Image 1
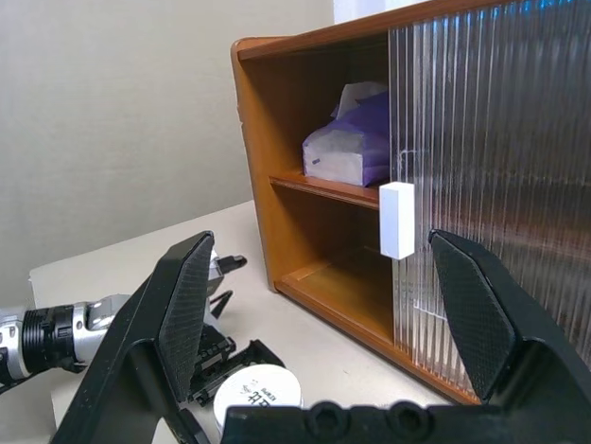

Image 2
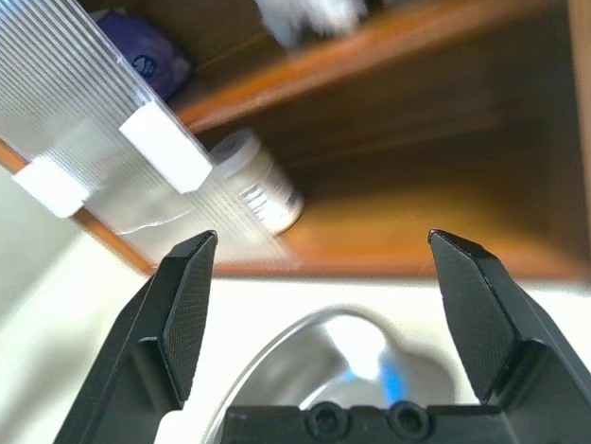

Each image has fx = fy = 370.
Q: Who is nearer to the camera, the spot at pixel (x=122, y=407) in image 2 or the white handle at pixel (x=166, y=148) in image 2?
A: the spot at pixel (x=122, y=407) in image 2
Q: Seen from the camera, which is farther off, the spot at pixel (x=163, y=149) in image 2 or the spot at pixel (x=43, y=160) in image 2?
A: the spot at pixel (x=43, y=160) in image 2
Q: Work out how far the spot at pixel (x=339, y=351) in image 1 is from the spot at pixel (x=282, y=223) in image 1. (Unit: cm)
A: 16.5 cm
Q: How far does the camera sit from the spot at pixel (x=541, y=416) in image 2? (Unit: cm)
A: 6.8 cm
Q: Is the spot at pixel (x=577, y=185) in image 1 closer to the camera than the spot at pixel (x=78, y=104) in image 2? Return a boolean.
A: true
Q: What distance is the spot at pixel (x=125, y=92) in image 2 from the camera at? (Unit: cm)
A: 22.4 cm
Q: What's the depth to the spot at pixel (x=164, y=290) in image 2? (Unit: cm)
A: 7.9 cm
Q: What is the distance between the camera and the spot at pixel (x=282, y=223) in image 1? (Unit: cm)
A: 46.3 cm
